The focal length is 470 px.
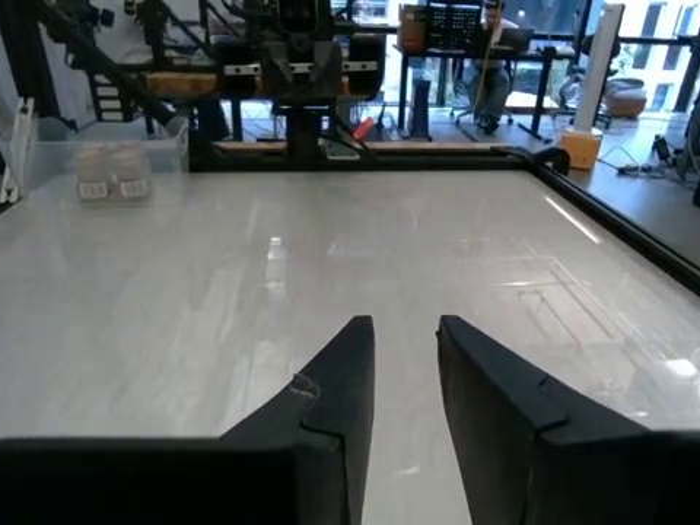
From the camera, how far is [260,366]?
13.30 inches

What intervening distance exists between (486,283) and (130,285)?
0.324m

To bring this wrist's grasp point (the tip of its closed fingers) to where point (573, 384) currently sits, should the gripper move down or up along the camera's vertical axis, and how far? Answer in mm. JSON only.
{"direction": "down", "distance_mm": 67}

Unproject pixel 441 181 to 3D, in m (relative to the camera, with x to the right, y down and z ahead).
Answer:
(0.137, -0.121, 0.708)

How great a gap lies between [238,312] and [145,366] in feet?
0.276

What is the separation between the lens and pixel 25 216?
565 mm

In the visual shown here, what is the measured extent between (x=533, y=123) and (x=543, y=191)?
163.12 inches

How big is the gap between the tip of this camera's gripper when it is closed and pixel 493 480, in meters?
0.038

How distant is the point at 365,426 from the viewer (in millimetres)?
77

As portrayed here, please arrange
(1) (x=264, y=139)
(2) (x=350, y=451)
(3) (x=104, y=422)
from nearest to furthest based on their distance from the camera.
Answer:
(2) (x=350, y=451)
(3) (x=104, y=422)
(1) (x=264, y=139)

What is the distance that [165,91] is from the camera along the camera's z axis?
1.594 m

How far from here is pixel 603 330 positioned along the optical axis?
1.242 feet

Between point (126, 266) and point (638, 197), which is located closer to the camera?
point (126, 266)

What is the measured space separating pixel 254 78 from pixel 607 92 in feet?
15.044

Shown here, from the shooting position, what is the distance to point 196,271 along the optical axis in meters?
0.455

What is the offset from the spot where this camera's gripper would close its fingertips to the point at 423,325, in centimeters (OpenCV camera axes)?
(4.4, 3.3, 27.3)

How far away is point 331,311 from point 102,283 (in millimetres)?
210

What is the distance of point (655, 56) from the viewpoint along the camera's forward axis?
3959 millimetres

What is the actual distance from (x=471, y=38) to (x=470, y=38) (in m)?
0.013

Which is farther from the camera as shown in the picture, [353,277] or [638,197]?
[638,197]

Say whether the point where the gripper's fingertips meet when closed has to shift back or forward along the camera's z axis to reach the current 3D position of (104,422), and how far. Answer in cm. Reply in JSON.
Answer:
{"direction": "forward", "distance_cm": 18.3}

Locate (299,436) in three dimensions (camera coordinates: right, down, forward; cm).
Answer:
(-0.6, 2.1, 5.8)

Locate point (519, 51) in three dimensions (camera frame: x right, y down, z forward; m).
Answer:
(1.449, -1.797, 3.972)

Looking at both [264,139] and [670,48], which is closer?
[264,139]

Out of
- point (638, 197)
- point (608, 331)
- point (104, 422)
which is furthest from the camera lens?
point (638, 197)

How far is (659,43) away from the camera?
376.7cm

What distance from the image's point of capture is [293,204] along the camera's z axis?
0.610 meters
